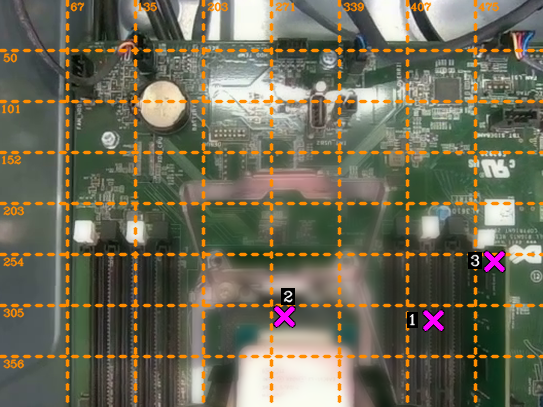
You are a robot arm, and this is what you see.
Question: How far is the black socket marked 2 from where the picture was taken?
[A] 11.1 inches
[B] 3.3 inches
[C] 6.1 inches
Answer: C

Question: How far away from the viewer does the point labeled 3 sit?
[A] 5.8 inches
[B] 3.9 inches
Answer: A

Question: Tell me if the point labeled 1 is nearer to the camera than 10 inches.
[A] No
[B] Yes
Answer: B

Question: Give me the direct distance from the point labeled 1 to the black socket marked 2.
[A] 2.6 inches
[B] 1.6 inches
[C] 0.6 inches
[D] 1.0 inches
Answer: A

